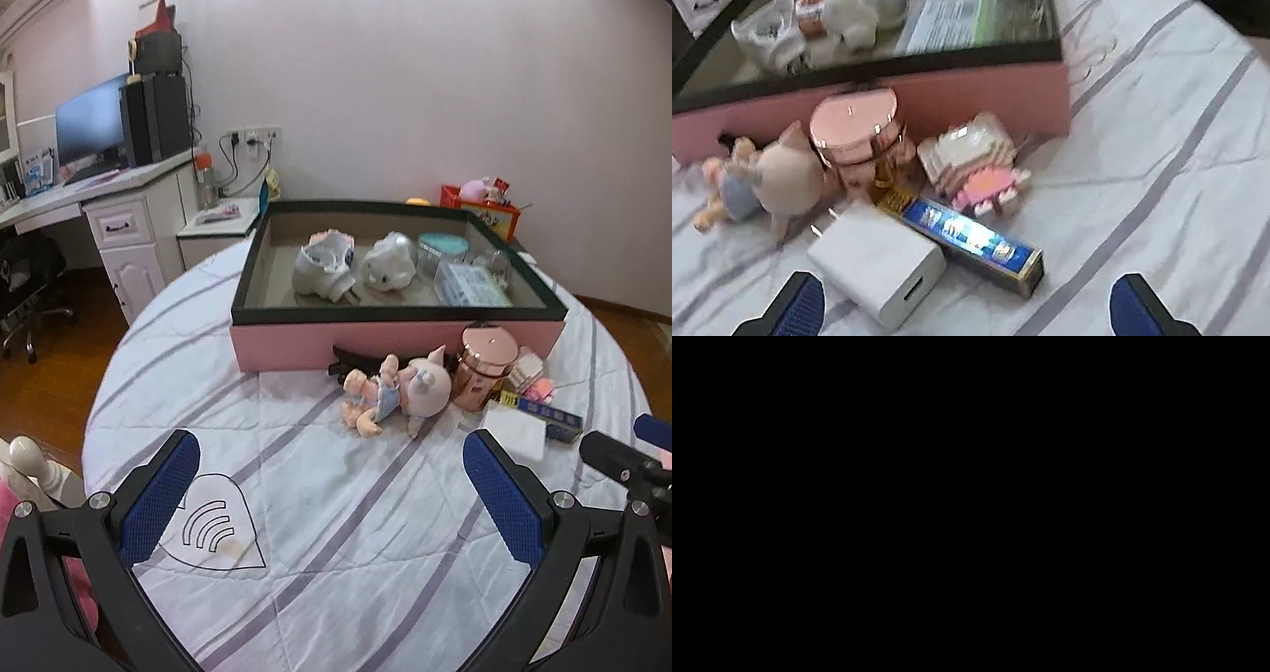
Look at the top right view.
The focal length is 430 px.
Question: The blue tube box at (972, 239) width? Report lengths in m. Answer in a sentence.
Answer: The width of the blue tube box at (972, 239) is 0.019 meters.

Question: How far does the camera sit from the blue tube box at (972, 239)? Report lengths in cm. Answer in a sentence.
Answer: In this image, the depth of the blue tube box at (972, 239) is roughly 17.3 centimeters.

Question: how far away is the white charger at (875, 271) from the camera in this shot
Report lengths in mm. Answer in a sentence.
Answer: The white charger at (875, 271) has a depth from the camera of 168 millimeters.

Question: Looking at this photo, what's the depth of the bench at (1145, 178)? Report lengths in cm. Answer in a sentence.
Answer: From the lens, the bench at (1145, 178) is about 19.5 centimeters away.

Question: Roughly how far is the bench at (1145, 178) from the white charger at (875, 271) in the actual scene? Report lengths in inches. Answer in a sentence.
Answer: Taking depth into account, the bench at (1145, 178) and the white charger at (875, 271) are 5.2 inches apart.

